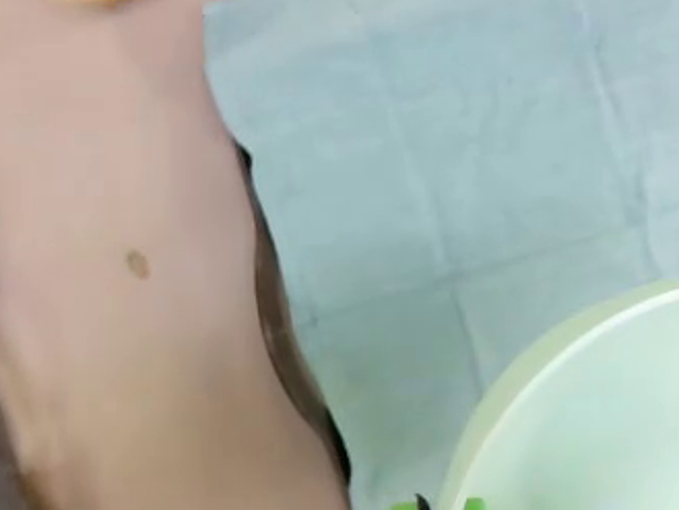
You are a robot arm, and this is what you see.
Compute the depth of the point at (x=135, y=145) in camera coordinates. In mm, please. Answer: 387 millimeters
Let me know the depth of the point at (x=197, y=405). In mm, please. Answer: 394 millimeters
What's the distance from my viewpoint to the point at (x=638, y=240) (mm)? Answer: 366 millimeters
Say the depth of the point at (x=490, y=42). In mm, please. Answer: 377 millimeters
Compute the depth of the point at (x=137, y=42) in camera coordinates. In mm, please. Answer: 386 millimeters
